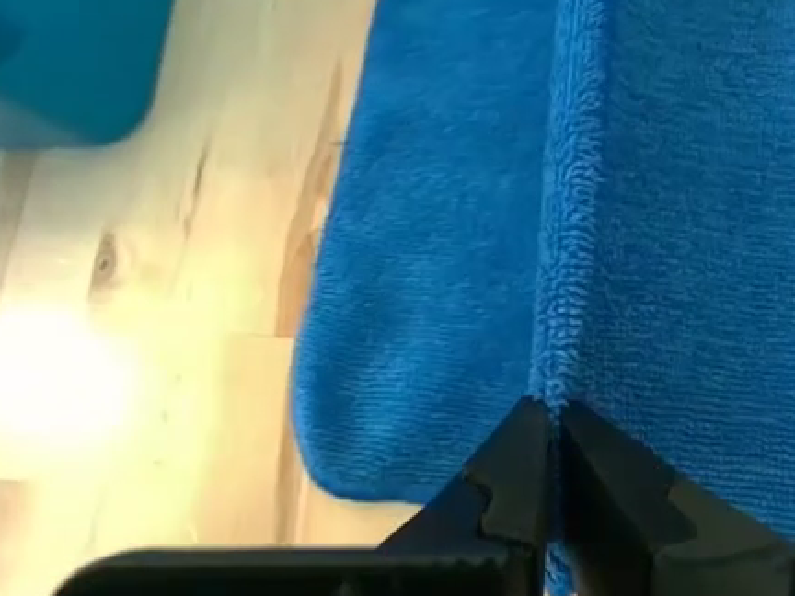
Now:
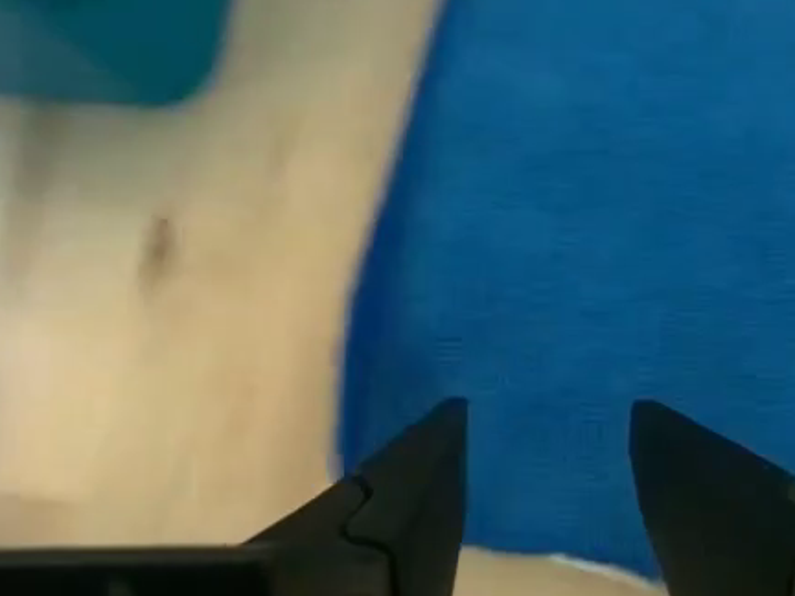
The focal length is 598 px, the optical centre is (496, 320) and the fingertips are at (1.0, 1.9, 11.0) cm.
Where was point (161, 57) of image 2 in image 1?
[95, 102]
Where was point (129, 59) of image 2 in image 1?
[65, 105]
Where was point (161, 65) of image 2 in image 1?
[98, 108]
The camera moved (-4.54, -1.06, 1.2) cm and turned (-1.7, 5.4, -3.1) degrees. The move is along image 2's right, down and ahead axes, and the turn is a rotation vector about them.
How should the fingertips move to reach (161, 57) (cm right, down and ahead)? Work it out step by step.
In image 1: (95, 102)
Lens distortion: small
Without the rotation = (95, 102) rotated by (1.7, -5.4, 3.1) degrees = (16, 40)
Parallax in x = 16 - 161 = -145 px
Pixels from centre = 16 - 496 = -480 px
Depth = (focal length * move right - pixels from centre * move ahead) / parallax = (598 * (-4.54) - (-480) * 1.2) / (-145) = (-2714.92 - (-576)) / (-145) = -2138.92 / (-145) = 14.8 cm
Right of the camera: about -8.5 cm
Down from the camera: about -6.6 cm
Offset = (right, down, depth) - fingertips = (-8.5, -6.6, 14.8) - (1.0, 1.9, 11.0) = (-9.5, -8.5, 3.8) cm
Between the fingers? no
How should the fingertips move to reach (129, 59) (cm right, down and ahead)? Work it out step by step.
In image 1: (65, 105)
Lens distortion: small
Without the rotation = (65, 105) rotated by (1.7, -5.4, 3.1) degrees = (-19, 40)
Parallax in x = -19 - 129 = -148 px
Pixels from centre = -19 - 496 = -515 px
Depth = (focal length * move right - pixels from centre * move ahead) / parallax = (598 * (-4.54) - (-515) * 1.2) / (-148) = (-2714.92 - (-618)) / (-148) = -2096.92 / (-148) = 14.2 cm
Right of the camera: about -8.9 cm
Down from the camera: about -6.3 cm
Offset = (right, down, depth) - fingertips = (-8.9, -6.3, 14.2) - (1.0, 1.9, 11.0) = (-9.9, -8.2, 3.2) cm
Between the fingers? no
